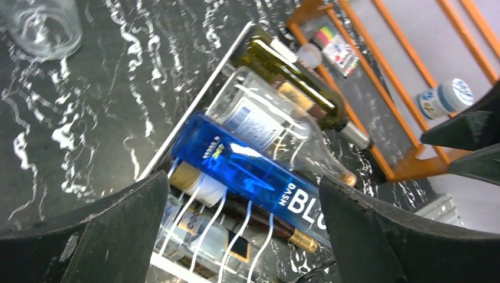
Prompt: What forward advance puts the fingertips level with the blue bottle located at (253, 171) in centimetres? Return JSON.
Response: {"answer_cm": 9.4}

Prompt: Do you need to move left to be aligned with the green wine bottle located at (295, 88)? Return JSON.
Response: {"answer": false}

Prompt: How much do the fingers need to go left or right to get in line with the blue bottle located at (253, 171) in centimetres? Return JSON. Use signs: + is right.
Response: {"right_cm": 1.3}

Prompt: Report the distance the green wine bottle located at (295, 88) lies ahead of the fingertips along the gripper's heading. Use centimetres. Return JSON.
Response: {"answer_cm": 23.1}

